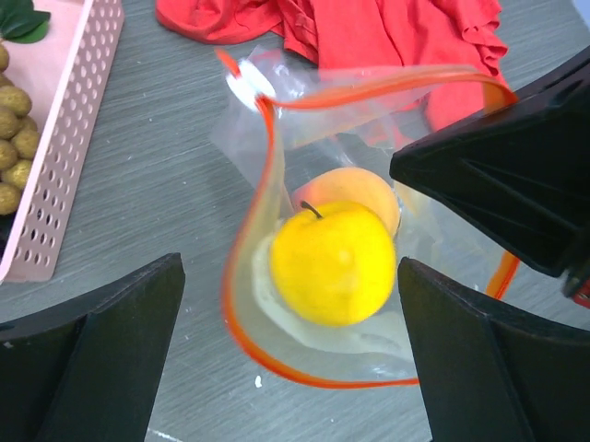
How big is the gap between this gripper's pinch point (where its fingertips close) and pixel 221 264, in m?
0.18

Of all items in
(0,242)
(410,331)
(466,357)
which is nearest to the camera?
(466,357)

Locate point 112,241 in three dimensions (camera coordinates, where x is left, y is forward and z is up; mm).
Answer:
(157, 308, -17)

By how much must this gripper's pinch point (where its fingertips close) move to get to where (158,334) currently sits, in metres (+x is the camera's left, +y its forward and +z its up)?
(0.044, -0.029, -0.021)

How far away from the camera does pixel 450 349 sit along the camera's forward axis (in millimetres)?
100

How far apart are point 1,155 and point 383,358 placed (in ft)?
1.10

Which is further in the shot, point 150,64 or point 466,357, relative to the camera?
point 150,64

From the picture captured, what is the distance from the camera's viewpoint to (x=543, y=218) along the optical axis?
131 millimetres

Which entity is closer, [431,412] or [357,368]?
[431,412]

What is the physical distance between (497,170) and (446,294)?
6.0 centimetres

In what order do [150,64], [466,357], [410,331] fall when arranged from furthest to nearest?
[150,64], [410,331], [466,357]

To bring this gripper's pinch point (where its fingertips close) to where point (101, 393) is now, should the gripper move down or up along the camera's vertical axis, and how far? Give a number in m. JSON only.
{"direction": "down", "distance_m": 0.024}

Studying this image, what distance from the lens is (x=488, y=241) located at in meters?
0.38

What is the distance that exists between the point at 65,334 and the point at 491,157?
14.1 cm

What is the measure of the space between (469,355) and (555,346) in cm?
3.1

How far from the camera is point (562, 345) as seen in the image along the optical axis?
0.06 m

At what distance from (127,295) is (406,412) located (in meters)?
0.31

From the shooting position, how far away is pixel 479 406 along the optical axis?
8.4 cm

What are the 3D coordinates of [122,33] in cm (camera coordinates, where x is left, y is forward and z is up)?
(17.2, 35.4, 18.7)

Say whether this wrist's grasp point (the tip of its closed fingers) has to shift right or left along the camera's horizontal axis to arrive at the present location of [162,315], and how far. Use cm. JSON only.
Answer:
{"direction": "left", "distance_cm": 4.4}

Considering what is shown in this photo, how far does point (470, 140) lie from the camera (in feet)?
0.43

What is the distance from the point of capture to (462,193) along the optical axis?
0.498 feet

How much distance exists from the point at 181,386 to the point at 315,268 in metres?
0.17

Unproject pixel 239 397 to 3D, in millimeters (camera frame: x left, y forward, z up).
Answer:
(47, 299, -146)

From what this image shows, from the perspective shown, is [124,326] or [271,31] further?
[271,31]

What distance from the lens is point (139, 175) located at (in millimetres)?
326

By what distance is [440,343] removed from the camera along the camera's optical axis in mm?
107
